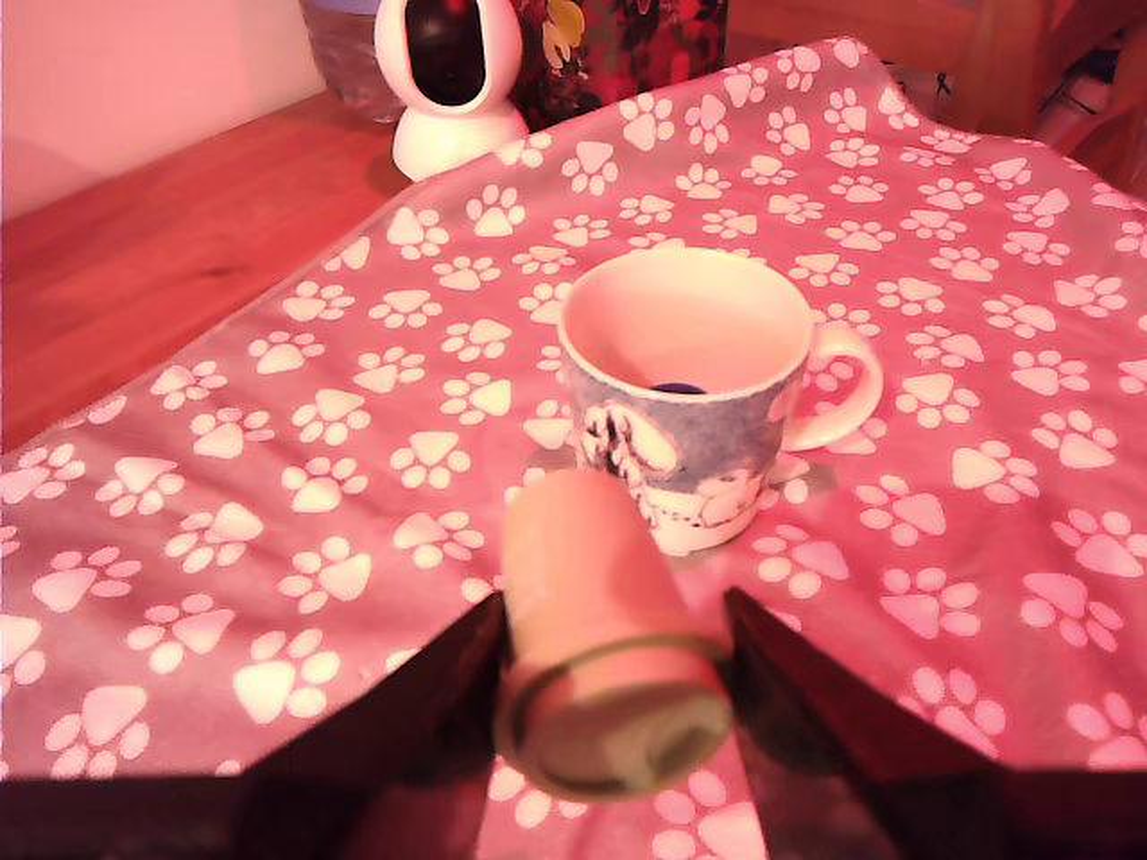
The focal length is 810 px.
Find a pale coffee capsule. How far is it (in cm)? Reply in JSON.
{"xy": [601, 636], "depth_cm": 9.4}
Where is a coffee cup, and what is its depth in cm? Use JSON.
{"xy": [690, 404], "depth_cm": 23.6}
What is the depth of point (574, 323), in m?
0.273
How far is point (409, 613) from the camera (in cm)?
27.2
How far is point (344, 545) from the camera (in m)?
0.296
